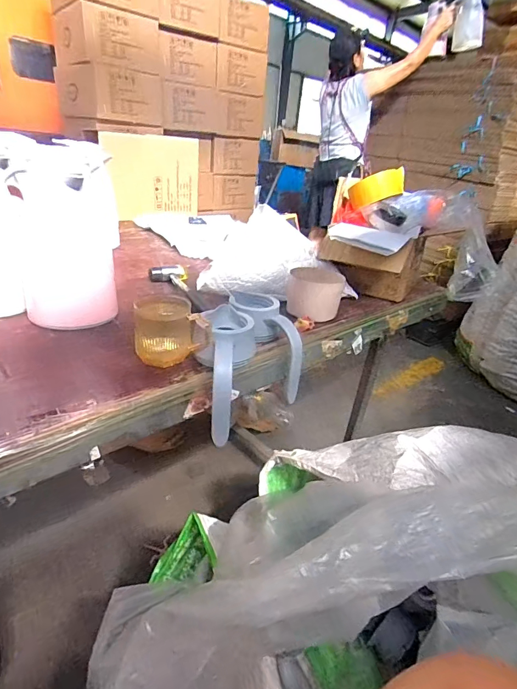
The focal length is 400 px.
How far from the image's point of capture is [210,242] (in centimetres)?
116.5

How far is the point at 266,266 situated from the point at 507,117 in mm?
1938

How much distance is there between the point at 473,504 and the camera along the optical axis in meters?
0.548

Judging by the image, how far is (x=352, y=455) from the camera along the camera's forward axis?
88.3 centimetres

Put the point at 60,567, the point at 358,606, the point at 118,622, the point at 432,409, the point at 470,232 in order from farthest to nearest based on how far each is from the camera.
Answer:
the point at 432,409 > the point at 60,567 > the point at 470,232 > the point at 118,622 > the point at 358,606

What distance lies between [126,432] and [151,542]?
79.5 centimetres

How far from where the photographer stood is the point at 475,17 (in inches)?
83.01

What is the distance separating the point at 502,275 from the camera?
6.329ft

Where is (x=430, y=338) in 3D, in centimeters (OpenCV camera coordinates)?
(112.4, -3.8, 259.0)

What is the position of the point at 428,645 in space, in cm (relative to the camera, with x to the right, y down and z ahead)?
(25.6, 45.3, 59.6)

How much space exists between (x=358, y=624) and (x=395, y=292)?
0.651m

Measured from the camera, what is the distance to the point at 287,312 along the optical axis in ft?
2.573

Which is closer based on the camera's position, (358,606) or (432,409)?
(358,606)

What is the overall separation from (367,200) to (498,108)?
1.722 meters

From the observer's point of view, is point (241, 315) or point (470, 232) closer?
point (241, 315)

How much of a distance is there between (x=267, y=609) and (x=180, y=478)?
926 millimetres

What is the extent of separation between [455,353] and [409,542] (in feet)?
7.398

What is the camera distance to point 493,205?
225.0 centimetres

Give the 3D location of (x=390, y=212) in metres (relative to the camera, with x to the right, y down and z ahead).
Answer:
(0.281, -0.281, 0.844)

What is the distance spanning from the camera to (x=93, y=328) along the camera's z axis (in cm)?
65.9

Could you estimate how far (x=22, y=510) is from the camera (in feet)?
3.305

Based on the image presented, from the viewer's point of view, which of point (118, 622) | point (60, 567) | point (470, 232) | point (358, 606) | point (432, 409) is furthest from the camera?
point (432, 409)

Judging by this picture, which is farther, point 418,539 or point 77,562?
point 77,562
